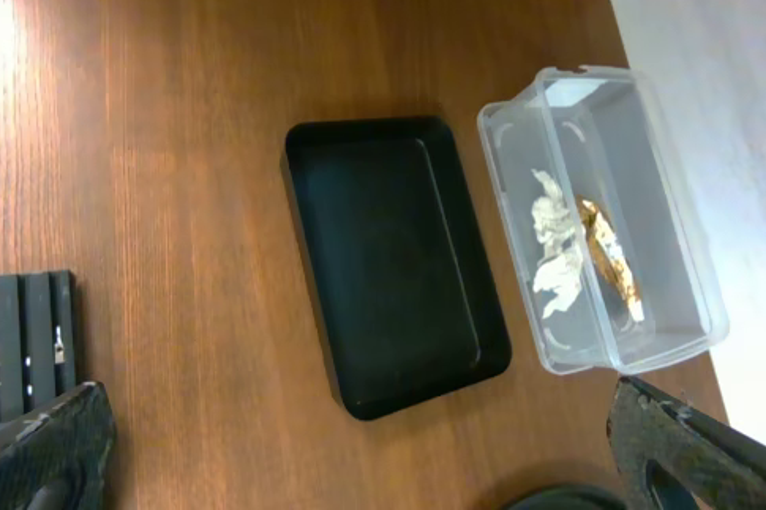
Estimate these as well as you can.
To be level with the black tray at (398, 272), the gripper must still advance 38.0cm.
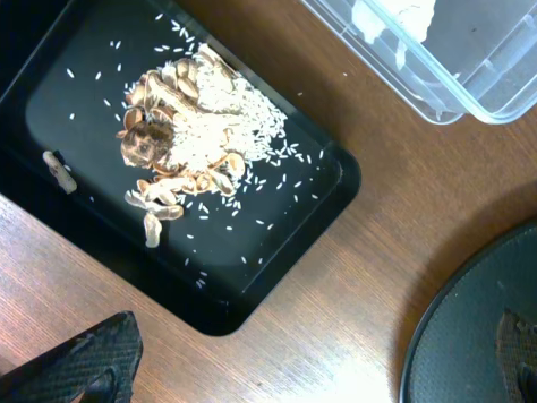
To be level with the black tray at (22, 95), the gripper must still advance 22.4cm.
